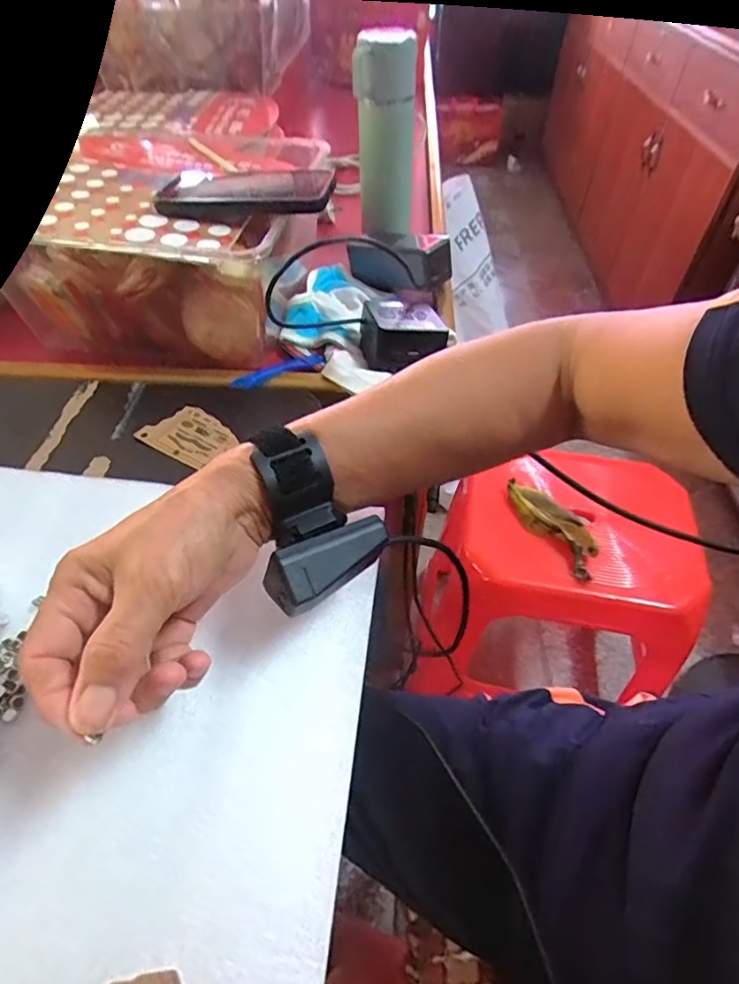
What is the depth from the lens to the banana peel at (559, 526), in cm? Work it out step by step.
Edges: (511, 479), (591, 558)
Physical size parallel to the image plane ≈ 15.0 cm
Size in the image = sqrt((591 - 511)^2 + (558 - 479)^2) = 112 px
Focal length ≈ 530 px
Depth = focal length * physical size / size in the image = 530 * 15.0 / 112 = 71.0 cm
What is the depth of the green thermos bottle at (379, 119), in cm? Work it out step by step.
Edges: (385, 27), (383, 234)
Physical size parallel to the image plane ≈ 24.9 cm
Size in the image = sqrt((385 - 383)^2 + (234 - 27)^2) = 207 px
Depth = focal length * physical size / size in the image = 530 * 24.9 / 207 = 63.8 cm
